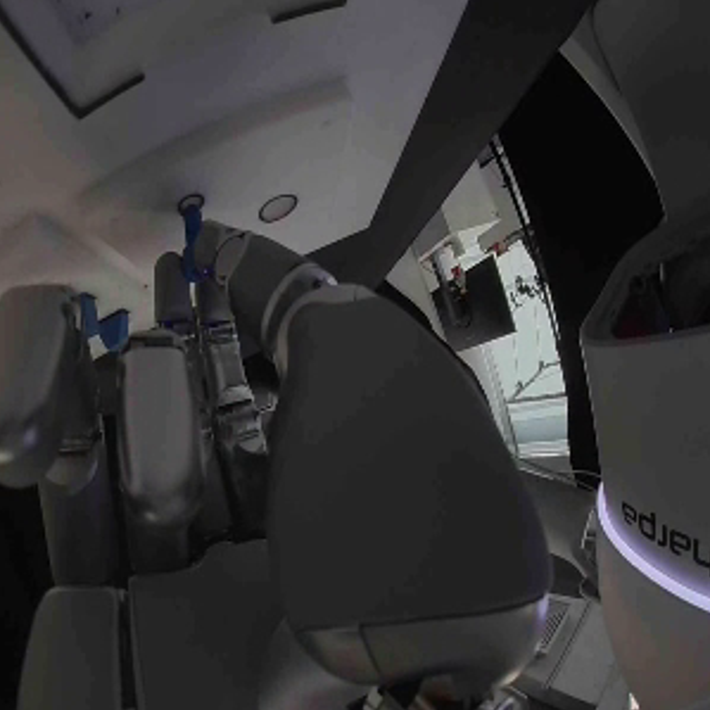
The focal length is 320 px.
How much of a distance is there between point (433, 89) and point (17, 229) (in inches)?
7.46

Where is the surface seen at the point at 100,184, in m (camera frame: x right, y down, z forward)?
(-0.089, -0.050, 0.084)

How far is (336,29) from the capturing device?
8.4cm

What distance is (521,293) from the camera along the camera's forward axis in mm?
3120

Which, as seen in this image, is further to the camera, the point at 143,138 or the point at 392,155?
the point at 392,155

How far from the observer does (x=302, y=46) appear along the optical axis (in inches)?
3.28

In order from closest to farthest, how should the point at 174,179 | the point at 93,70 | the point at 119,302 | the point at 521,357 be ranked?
the point at 93,70 < the point at 174,179 < the point at 119,302 < the point at 521,357

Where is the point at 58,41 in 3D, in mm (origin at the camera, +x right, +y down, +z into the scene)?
(-50, -47, 30)

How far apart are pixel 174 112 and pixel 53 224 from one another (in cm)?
6.2

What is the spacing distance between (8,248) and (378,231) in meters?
0.292

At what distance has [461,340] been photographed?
187.9 cm

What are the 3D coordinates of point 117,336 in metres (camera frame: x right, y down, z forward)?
(-0.143, -0.009, 0.159)

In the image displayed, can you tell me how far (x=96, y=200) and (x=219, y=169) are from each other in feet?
0.162

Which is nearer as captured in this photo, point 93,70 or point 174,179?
point 93,70

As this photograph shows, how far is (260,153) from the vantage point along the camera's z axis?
4.50 inches

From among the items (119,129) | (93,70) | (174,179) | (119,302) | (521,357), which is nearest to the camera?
(93,70)

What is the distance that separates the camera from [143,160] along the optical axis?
87 millimetres

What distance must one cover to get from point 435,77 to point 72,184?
15.8 centimetres

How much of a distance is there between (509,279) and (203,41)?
3483mm

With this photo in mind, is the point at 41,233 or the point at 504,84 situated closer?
the point at 41,233

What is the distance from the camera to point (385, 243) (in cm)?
36.2

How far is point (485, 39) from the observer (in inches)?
4.66

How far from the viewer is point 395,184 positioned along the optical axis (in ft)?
0.740
